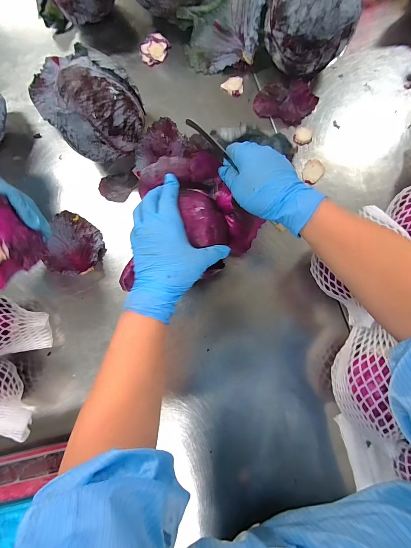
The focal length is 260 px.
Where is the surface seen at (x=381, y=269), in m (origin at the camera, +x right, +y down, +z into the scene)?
(0.170, -0.004, 0.256)

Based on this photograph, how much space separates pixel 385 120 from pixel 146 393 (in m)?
0.61

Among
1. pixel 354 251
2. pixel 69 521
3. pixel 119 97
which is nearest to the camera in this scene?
pixel 69 521

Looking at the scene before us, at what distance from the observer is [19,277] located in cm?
48.7

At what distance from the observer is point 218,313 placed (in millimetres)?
752

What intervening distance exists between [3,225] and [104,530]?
13.52 inches

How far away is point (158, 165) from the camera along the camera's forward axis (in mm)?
368

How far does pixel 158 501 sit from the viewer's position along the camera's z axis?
23.3cm

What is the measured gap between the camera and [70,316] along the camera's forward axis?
1.571ft

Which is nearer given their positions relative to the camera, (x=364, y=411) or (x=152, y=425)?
(x=152, y=425)

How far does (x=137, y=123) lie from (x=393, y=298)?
1.431 feet

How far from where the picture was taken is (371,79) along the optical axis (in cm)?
50.8

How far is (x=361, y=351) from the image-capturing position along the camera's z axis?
0.36m

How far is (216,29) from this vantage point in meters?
0.53

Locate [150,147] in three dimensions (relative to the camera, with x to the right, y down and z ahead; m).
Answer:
(-0.104, -0.238, 0.498)

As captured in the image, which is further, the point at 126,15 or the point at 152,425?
the point at 126,15

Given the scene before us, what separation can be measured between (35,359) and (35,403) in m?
0.08

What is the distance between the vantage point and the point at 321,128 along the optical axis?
1.631 feet

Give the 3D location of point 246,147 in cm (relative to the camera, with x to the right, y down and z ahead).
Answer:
(5.2, -16.1, 33.6)

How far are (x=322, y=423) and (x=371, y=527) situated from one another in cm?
23.6

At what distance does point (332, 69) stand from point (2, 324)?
0.74 meters

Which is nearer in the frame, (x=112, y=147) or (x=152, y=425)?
(x=152, y=425)

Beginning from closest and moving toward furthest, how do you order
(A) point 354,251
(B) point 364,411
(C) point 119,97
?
1. (A) point 354,251
2. (B) point 364,411
3. (C) point 119,97
